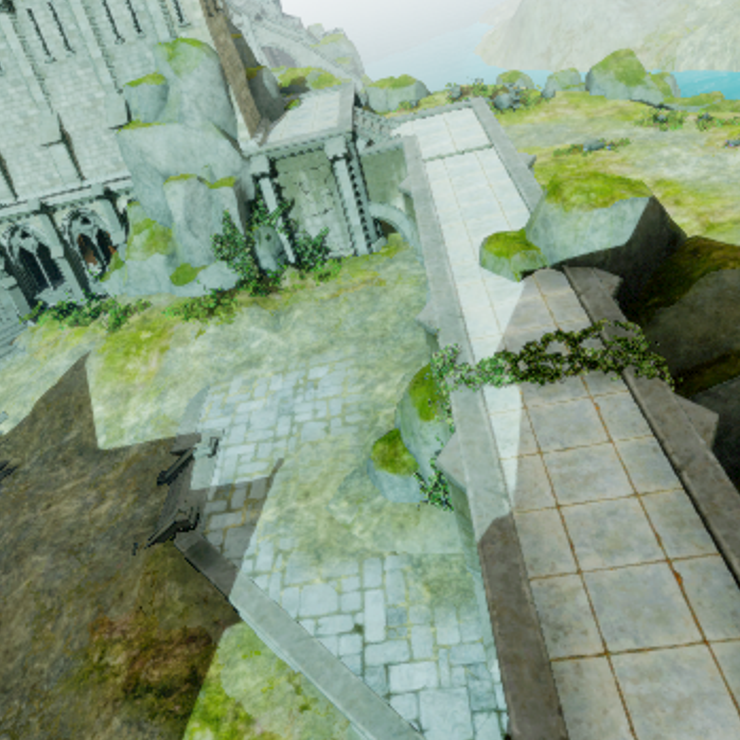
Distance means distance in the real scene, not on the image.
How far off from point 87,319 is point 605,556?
2696 centimetres

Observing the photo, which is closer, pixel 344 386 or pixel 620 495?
pixel 620 495

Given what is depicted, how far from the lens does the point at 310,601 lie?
58.2 feet

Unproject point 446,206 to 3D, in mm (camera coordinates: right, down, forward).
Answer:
(2607, -5716, 23000)

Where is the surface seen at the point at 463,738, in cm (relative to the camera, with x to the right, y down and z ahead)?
(177, 705, 1457)

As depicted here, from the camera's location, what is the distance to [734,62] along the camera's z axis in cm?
6114

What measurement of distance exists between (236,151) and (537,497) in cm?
2129

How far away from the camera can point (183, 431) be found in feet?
79.5

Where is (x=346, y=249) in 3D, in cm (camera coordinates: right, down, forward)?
(-114, -586, 3172)

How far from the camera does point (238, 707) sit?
1700cm

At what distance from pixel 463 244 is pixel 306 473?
27.8 ft

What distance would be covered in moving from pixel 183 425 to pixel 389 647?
11.6 meters

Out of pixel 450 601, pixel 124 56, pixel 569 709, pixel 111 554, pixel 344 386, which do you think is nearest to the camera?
pixel 569 709

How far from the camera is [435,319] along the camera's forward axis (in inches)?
679

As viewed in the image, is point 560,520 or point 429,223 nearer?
point 560,520

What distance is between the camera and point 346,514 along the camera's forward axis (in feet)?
64.1

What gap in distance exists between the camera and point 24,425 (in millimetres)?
27096

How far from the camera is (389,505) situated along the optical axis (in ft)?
63.3

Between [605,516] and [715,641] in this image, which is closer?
[715,641]

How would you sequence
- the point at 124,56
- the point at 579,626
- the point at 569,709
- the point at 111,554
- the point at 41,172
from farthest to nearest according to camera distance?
the point at 41,172 → the point at 124,56 → the point at 111,554 → the point at 579,626 → the point at 569,709

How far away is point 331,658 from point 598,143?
29576 millimetres

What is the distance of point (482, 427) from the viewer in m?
13.8

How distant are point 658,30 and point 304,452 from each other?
66.8m
